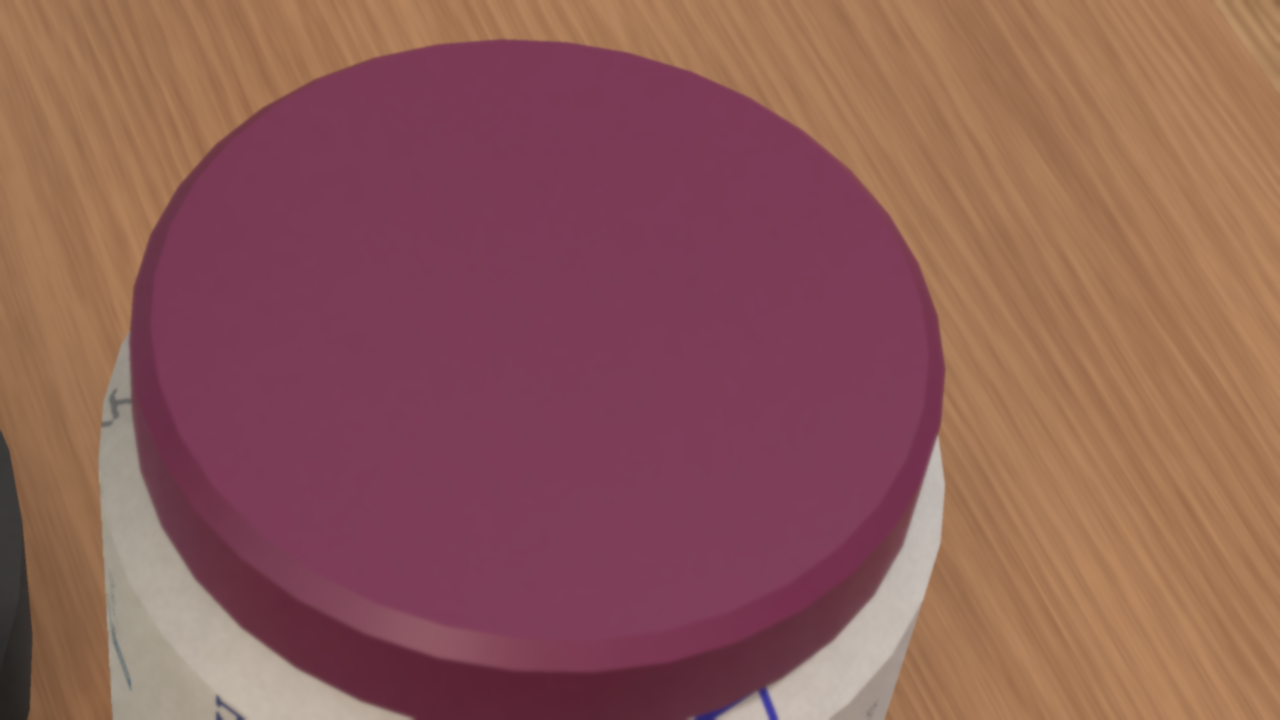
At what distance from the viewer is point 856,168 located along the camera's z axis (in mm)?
490

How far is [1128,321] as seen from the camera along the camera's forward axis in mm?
475

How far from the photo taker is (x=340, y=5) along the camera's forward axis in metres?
0.501

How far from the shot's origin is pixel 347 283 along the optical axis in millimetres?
279

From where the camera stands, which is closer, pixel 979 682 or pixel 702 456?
pixel 702 456

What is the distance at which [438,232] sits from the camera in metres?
0.285

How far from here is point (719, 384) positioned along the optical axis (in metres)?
0.276

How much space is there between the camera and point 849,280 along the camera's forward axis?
28.6cm

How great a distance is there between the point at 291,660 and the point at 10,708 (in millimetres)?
132

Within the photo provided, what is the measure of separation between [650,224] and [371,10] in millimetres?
223

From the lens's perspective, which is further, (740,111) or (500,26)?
(500,26)

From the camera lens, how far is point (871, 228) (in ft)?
0.955

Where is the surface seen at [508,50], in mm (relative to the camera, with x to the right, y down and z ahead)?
(-13, -32, 301)

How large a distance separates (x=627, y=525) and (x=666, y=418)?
13mm

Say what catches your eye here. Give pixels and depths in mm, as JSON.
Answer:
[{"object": "jar", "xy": [520, 409], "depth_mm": 272}]

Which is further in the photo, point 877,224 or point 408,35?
point 408,35

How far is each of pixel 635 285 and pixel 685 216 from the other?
0.011 m

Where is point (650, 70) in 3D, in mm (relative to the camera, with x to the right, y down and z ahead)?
(1, -30, 302)
